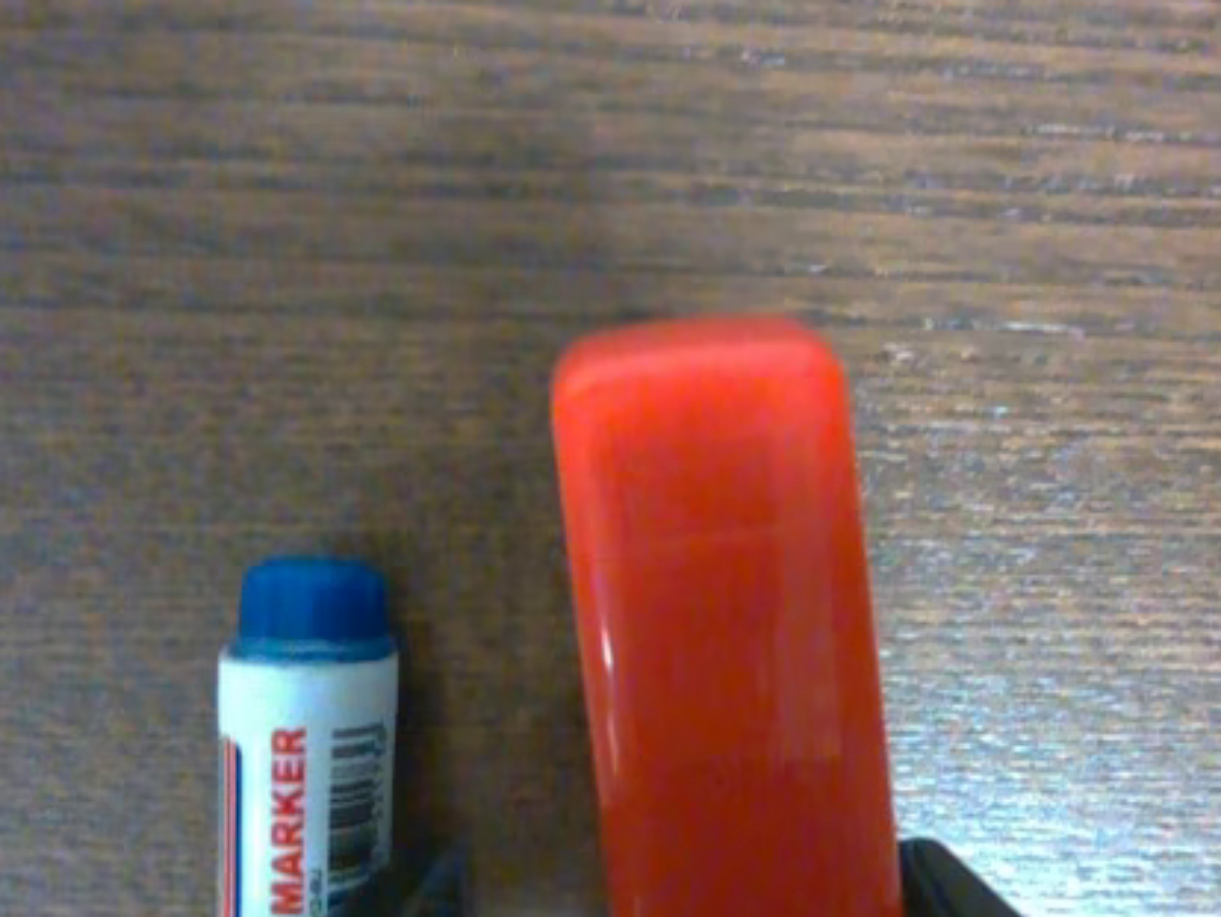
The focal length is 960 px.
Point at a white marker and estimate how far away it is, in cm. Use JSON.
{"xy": [308, 664], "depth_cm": 8.4}
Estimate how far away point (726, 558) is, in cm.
6.3
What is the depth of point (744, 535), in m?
0.063
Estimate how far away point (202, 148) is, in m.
0.097
